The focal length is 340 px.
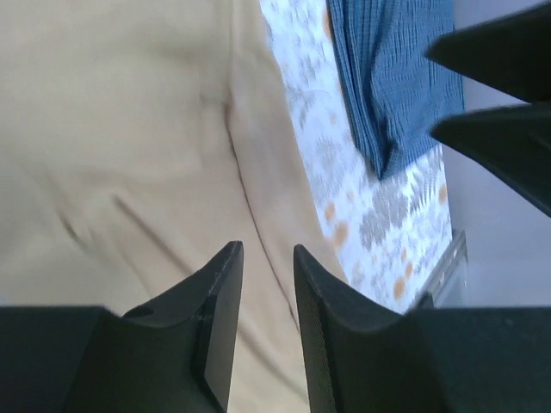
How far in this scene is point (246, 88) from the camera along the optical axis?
298 millimetres

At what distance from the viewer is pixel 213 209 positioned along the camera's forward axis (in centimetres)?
28.5

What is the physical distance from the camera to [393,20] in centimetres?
37.6

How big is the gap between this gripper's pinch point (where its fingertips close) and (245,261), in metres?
0.171

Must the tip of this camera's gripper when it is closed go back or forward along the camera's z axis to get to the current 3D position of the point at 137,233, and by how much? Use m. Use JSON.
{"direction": "forward", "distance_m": 0.093}

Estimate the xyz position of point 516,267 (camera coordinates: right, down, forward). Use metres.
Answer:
(0.516, 0.119, 0.694)

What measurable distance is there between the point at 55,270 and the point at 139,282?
0.179ft

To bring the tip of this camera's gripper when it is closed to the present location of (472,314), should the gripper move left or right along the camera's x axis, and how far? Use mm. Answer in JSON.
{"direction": "right", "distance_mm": 22}

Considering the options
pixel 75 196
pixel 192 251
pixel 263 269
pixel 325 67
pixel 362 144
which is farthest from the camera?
pixel 362 144

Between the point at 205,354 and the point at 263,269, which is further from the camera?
the point at 263,269

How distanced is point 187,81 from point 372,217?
0.315 metres

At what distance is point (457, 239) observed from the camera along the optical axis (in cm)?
72.5

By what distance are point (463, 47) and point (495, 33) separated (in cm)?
1.4

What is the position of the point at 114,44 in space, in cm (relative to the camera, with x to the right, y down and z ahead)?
(-10.2, -10.9, 22.0)

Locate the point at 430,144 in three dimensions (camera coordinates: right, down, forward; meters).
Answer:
(0.238, -0.097, 0.493)

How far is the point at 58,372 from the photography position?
30mm

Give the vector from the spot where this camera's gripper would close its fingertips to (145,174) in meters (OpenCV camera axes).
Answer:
(-0.088, -0.044, 0.094)

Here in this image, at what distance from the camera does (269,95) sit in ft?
1.038

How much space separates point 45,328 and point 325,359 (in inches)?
1.82

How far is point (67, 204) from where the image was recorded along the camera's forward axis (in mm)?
211

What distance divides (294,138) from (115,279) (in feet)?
0.686

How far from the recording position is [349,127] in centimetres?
41.1

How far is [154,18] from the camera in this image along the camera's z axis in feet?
0.773

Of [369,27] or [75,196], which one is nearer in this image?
[75,196]

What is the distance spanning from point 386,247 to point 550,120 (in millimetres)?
397

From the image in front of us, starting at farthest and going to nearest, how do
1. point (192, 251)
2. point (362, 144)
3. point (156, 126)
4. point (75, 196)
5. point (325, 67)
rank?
point (362, 144) > point (325, 67) > point (192, 251) > point (156, 126) > point (75, 196)
